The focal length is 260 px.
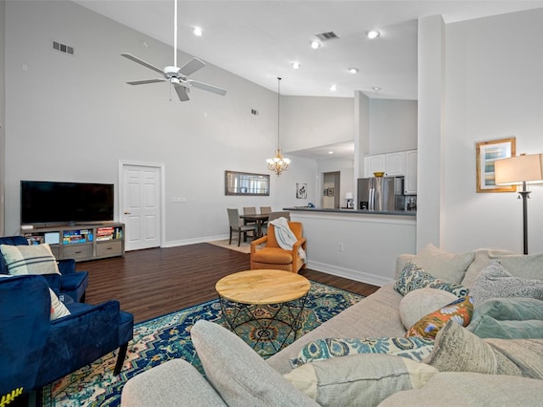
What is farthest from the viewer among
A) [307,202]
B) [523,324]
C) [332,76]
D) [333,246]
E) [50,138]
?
[307,202]

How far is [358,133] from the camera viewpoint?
20.9ft

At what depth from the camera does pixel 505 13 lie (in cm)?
285

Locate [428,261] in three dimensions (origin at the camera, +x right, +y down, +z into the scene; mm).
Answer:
(1235, 454, 2013)

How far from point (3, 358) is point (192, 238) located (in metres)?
5.49

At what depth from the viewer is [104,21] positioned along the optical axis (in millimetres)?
5229

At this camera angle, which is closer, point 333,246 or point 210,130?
point 333,246

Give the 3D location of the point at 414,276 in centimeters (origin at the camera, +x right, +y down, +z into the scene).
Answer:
(102, 52, 184)

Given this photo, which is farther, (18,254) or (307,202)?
(307,202)

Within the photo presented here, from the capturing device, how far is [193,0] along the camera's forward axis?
13.3ft

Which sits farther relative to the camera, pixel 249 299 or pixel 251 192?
pixel 251 192

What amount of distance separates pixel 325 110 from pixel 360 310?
6.92 meters

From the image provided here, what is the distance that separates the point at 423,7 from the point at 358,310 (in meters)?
3.48

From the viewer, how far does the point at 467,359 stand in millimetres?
660

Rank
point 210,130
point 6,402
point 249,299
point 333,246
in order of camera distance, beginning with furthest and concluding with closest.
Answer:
point 210,130 → point 333,246 → point 249,299 → point 6,402

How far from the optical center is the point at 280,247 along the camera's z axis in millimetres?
3818

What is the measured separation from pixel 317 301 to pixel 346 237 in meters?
1.20

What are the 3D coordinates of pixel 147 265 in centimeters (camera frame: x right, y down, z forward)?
(-211, 106, 456)

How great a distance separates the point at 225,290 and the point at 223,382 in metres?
1.58

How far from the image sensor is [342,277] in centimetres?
375

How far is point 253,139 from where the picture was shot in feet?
26.3

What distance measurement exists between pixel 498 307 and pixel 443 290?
46 centimetres

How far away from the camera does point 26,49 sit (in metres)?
4.50
